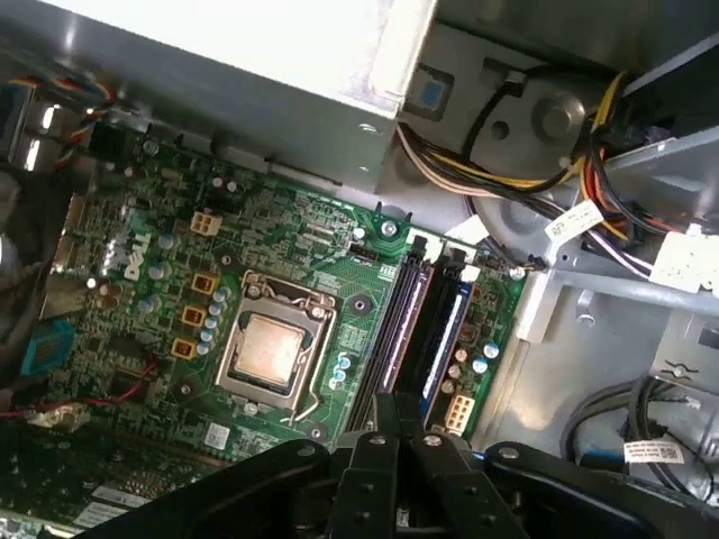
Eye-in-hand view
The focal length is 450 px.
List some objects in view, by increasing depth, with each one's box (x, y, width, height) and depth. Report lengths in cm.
- silver metal box: [0, 0, 437, 191], 9.2 cm
- multicolored cable bundle: [8, 75, 109, 96], 17.6 cm
- multicolored cable bundle: [580, 73, 97, 168], 20.1 cm
- black cable: [463, 197, 55, 70], 23.4 cm
- silver CPU processor: [216, 271, 120, 141], 23.5 cm
- black cable: [628, 376, 63, 119], 23.5 cm
- green motherboard: [0, 126, 524, 402], 23.7 cm
- thin red cable: [0, 353, 157, 65], 24.2 cm
- black cable: [561, 393, 67, 70], 24.7 cm
- black cable: [559, 382, 75, 80], 25.3 cm

